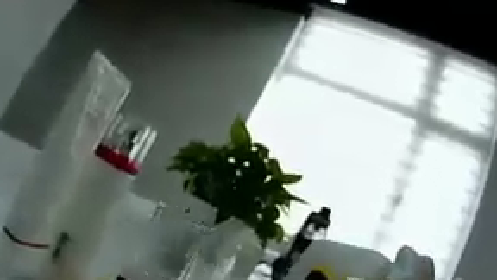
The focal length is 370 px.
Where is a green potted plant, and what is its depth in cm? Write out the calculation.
Pixel: (232, 175)
Edge pixels: (197, 142), (278, 221)
Size in pixels = sqrt((278 - 197)^2 + (221 - 142)^2) = 113 px
Actual size: about 31.1 cm
Distance = focal length * actual size / size in pixels = 370 * 31.1 / 113 = 101.8 cm
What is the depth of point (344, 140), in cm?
236.0
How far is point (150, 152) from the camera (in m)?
2.53
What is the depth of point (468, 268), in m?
1.80
